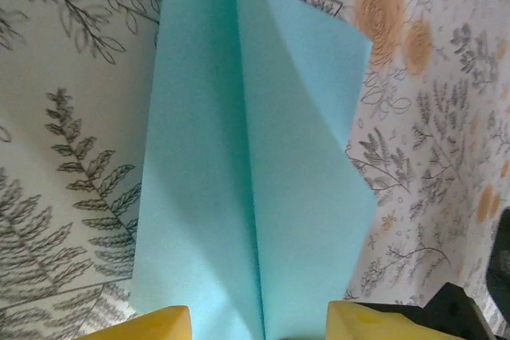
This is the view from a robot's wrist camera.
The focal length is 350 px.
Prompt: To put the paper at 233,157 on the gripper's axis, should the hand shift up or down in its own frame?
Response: up

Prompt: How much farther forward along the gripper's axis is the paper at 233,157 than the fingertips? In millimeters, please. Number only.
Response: 39

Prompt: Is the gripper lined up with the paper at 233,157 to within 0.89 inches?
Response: no

